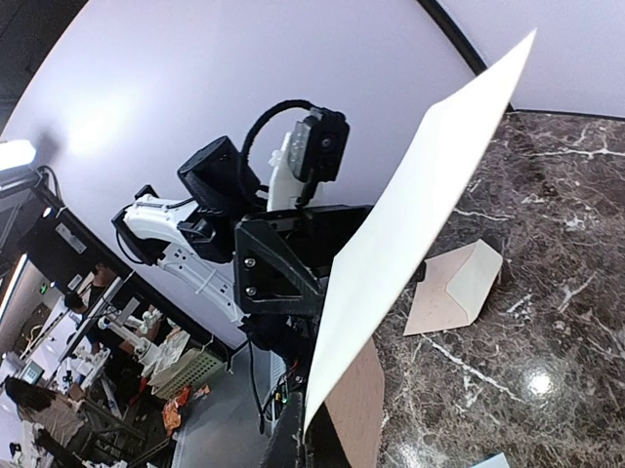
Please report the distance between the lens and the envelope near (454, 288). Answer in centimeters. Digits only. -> 47.5
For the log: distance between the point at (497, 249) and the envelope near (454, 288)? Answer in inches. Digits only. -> 3.6
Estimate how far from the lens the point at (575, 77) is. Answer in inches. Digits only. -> 17.0
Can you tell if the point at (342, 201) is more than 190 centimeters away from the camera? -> no
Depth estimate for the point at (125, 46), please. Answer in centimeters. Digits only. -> 61.4
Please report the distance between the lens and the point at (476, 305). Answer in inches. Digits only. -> 16.3
